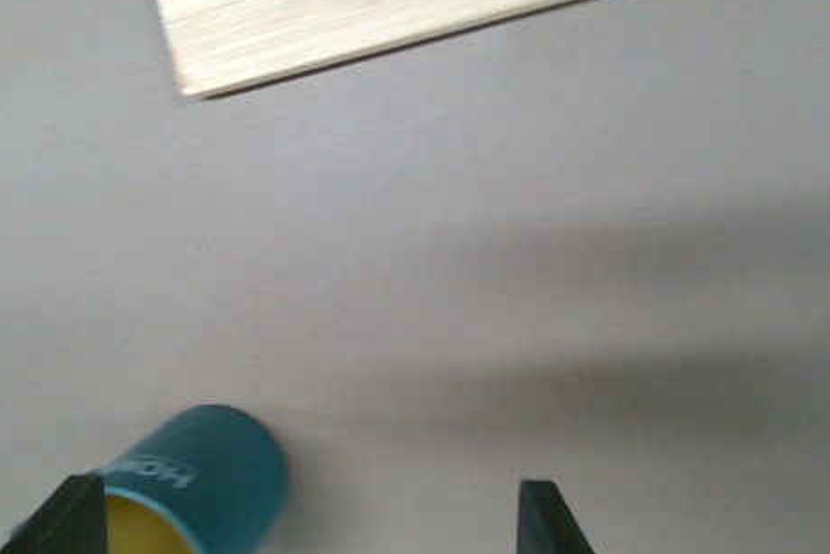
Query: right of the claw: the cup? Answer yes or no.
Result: no
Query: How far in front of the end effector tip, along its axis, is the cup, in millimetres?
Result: 115
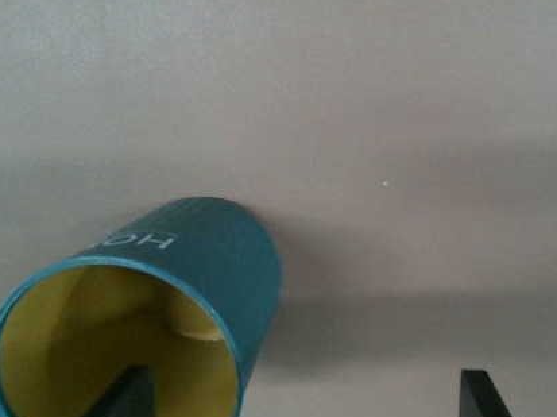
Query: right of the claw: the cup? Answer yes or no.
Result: no
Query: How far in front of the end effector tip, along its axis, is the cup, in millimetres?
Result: 40
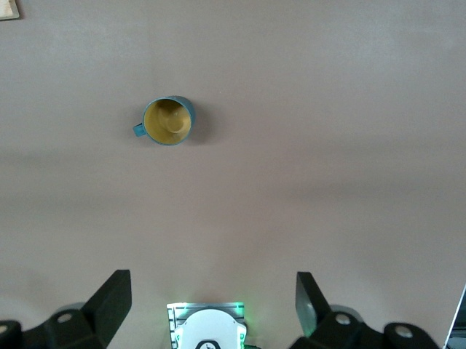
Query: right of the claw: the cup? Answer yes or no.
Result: no
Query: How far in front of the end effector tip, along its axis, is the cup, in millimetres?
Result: 415
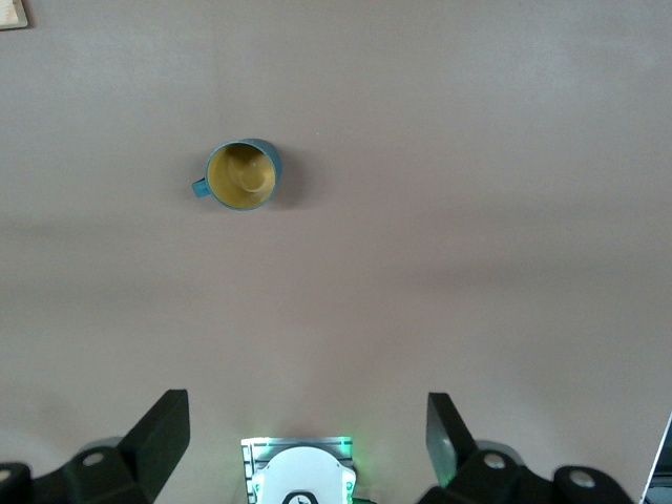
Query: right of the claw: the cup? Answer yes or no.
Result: no
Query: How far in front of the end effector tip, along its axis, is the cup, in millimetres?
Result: 415
